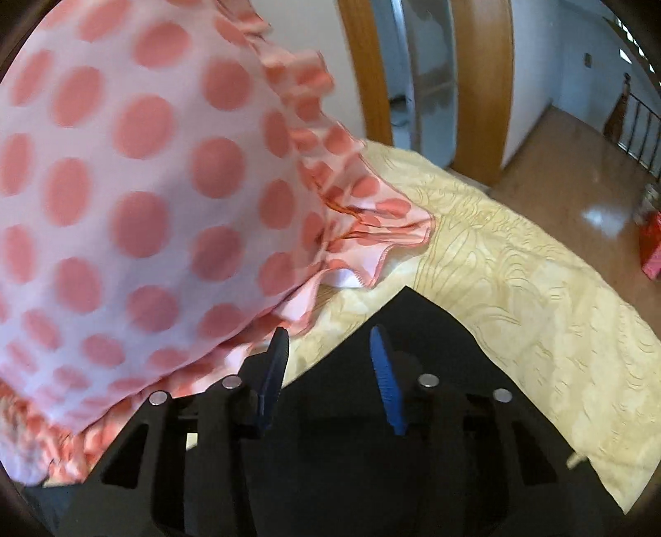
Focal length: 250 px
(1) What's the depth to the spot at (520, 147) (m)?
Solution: 1.466
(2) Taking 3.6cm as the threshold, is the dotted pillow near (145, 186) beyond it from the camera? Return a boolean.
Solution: True
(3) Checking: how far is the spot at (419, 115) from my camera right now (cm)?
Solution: 90.5
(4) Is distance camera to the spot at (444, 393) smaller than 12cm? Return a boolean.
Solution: True
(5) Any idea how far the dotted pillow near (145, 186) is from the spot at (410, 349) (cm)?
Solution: 15.4
